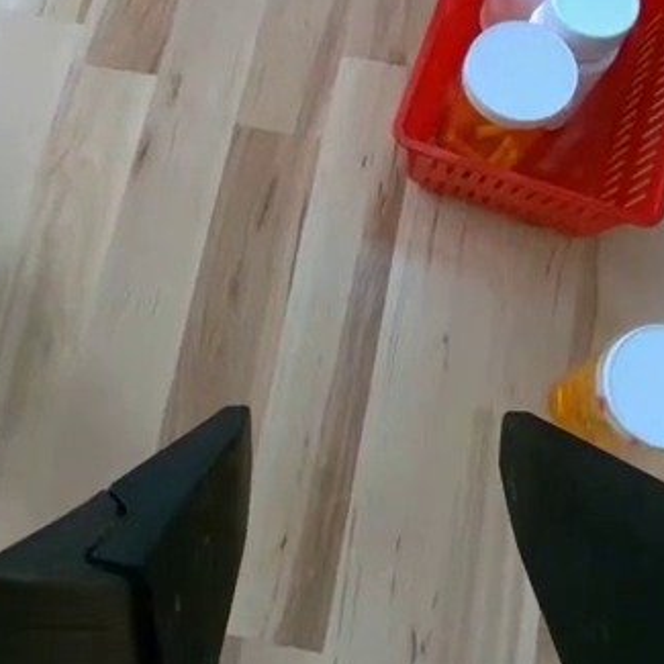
Query: Before I pick it up, is the bottle @ (513, 99) wider than 8.5 cm? (yes/no)
Result: no
Query: How far is the bottle @ (513, 99) from me, looking through this camera?
Result: approx. 26 cm
Query: Farther one, the basket or the round white cap @ (591, 17)?
Result: the basket
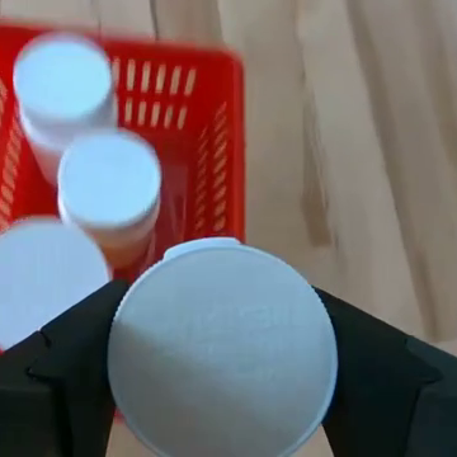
Query: Before I pick it up, is the round white cap @ (108, 178) wider than 2 cm? (yes/no)
Result: yes
Query: How far is the round white cap @ (108, 178) from me, looking through this camera?
Result: approx. 14 cm
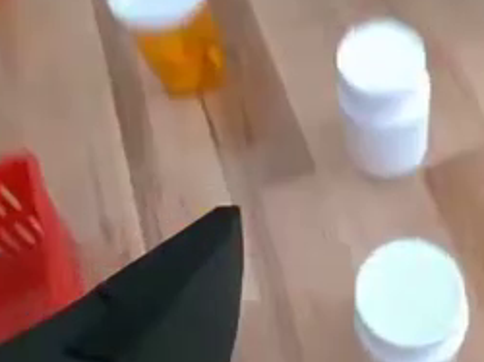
Query: How far is the bottle @ (382, 53) from me, looking through this camera?
Result: approx. 25 cm
